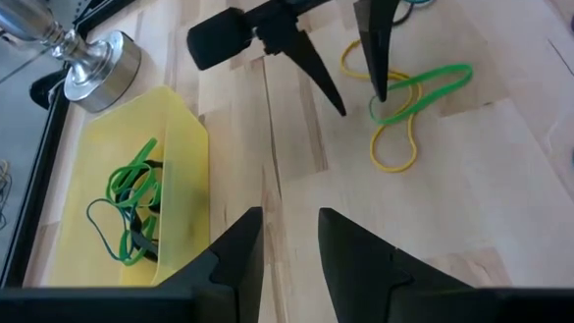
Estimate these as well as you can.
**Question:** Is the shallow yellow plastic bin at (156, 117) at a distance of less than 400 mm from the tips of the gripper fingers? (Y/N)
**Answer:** Y.

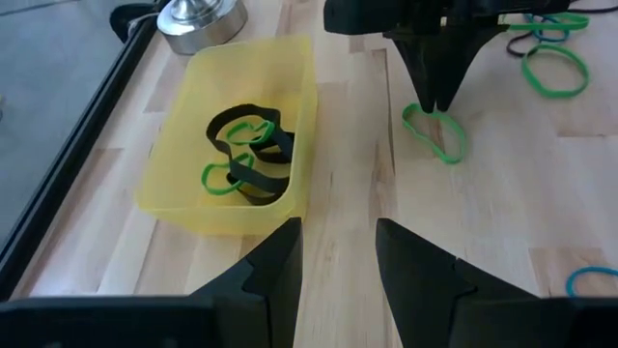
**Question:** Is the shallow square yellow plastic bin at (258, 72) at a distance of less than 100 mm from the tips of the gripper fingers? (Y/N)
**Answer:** N.

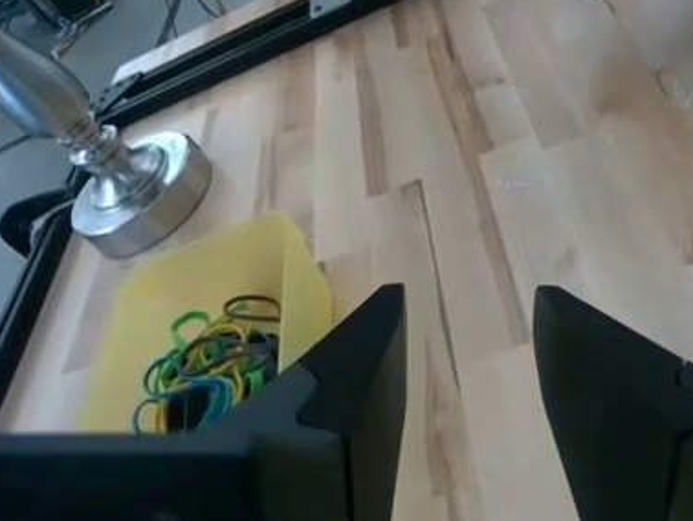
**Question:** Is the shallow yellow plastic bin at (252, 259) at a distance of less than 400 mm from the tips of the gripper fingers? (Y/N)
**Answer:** Y.

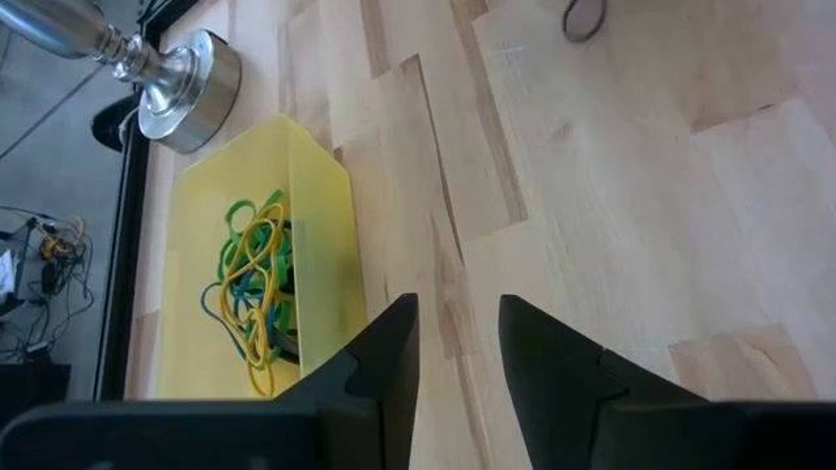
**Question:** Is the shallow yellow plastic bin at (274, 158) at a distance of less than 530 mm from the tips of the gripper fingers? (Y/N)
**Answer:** Y.

